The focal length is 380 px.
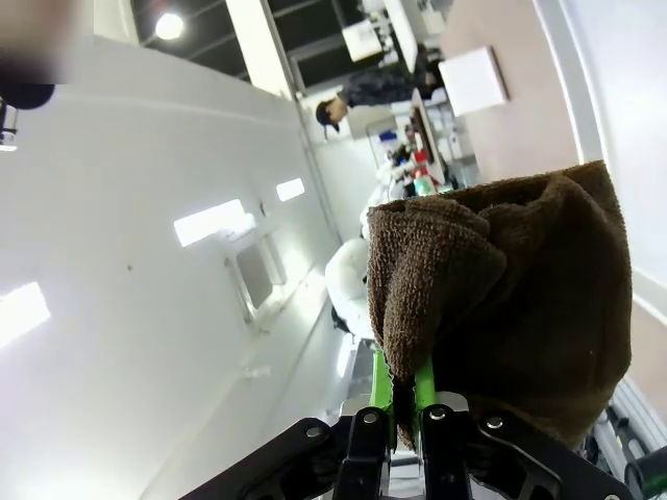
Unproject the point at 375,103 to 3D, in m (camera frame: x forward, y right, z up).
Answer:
(2.549, 0.339, 1.129)

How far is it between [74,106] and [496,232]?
234.8 cm

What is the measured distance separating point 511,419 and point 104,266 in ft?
6.876

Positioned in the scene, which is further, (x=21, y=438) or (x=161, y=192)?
(x=161, y=192)

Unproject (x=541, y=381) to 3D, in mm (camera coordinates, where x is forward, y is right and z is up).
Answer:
(124, 81, -46)

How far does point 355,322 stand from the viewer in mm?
1113

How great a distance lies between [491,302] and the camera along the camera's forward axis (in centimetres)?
12.2

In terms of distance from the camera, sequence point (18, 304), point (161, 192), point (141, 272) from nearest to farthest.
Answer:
point (18, 304) < point (141, 272) < point (161, 192)

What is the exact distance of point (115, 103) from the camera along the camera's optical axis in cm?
204.2

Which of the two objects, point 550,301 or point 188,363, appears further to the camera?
point 188,363

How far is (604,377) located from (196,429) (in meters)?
2.400

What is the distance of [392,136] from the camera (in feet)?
19.156

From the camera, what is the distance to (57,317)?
142.2 cm

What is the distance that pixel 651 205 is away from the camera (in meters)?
0.249

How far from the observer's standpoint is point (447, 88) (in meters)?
0.642

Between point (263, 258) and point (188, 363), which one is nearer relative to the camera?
point (188, 363)

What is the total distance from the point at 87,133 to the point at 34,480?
5.938 feet

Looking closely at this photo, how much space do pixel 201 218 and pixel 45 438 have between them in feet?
6.434

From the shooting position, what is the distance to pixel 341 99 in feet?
8.434

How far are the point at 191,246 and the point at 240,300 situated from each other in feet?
2.200

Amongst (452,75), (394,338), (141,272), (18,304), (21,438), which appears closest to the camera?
(394,338)

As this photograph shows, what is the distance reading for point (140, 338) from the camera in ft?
6.266

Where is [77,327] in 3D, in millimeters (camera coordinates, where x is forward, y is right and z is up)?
(1520, -1191, -313)
